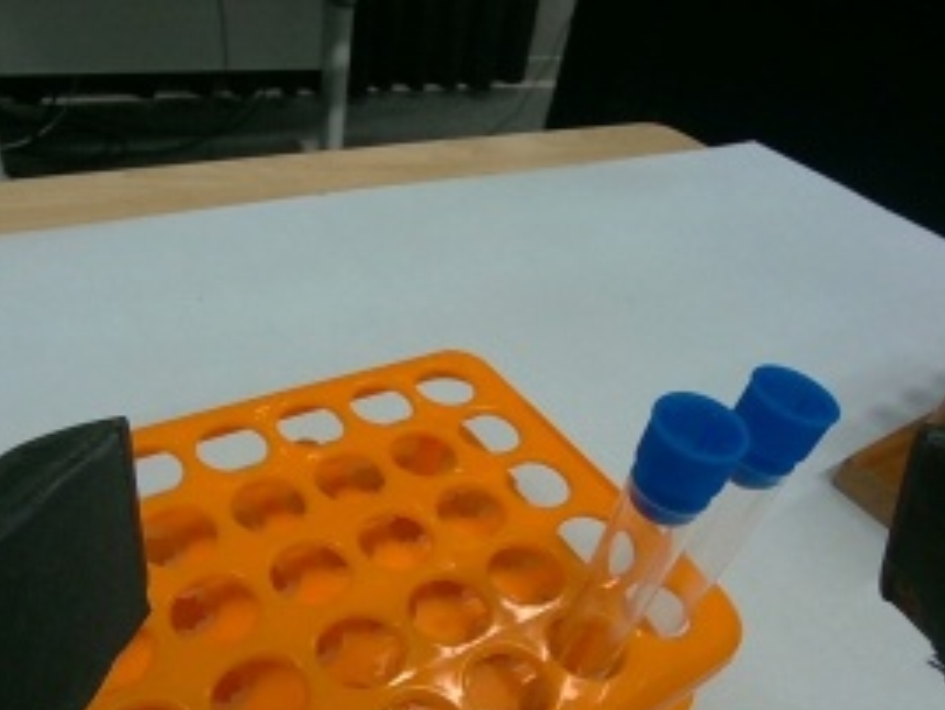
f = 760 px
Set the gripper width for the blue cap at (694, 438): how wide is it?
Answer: 1.5 centimetres
